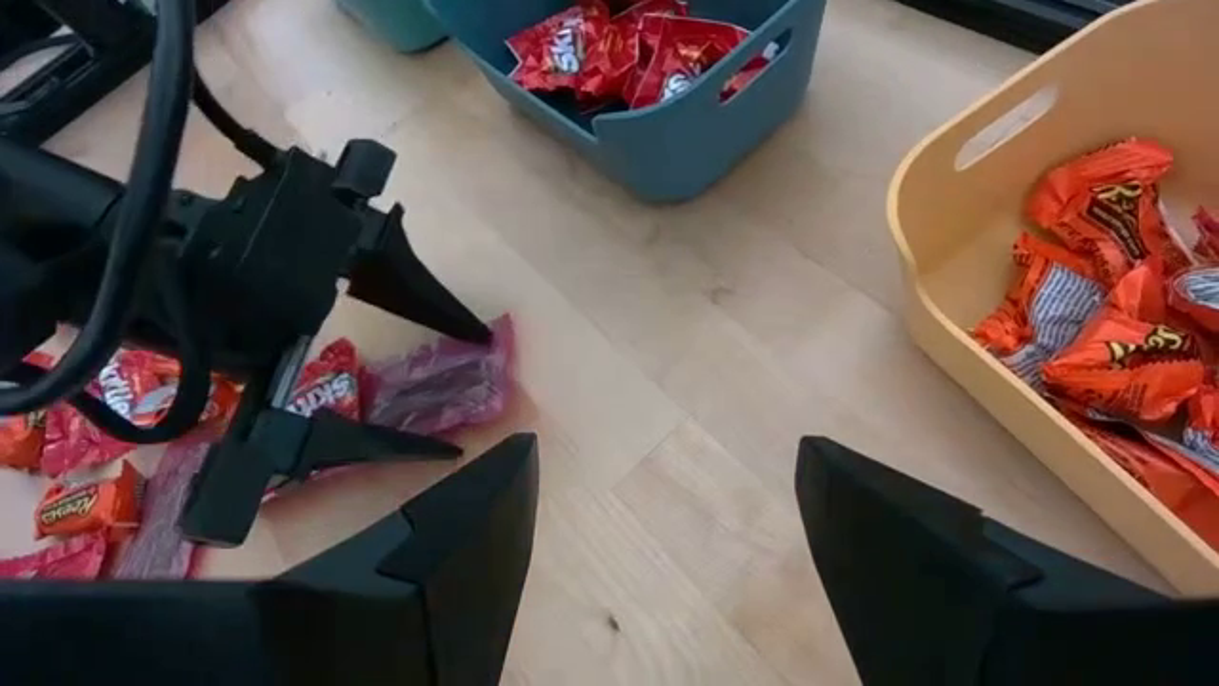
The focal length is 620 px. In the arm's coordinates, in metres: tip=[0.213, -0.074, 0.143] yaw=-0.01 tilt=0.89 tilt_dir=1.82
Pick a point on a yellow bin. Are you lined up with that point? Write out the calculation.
Yellow bin: pixel (1119, 84)
Spot straight below the gripper: (761, 570)
Offset right in the picture ~ 0.153 m
Offset up in the picture ~ 0.158 m
Picture right, in the arm's axes = (cos(yaw), sin(yaw)) = (cos(-0.01), sin(-0.01)) = (1.000, -0.010)
Picture up, in the arm's axes = (-sin(yaw), cos(yaw)) = (0.010, 1.000)
Move = offset right * picture right + offset up * picture up = 0.153 * (1.000, -0.010) + 0.158 * (0.010, 1.000) = (0.155, 0.156) m
New position = tip + move = (0.213, -0.074) + (0.155, 0.156) = (0.368, 0.082) m
Length of the move = sqrt(0.155**2 + 0.156**2) = 0.220 m
Lined up (within 0.02 m)? 0.220 >= 0.02, so no
